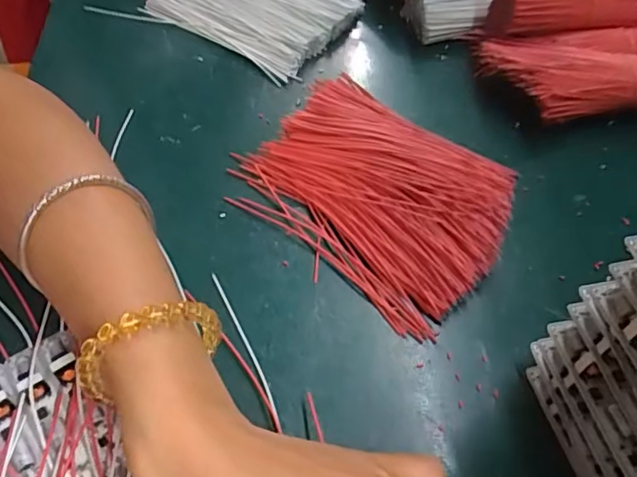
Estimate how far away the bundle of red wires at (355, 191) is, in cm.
32.5
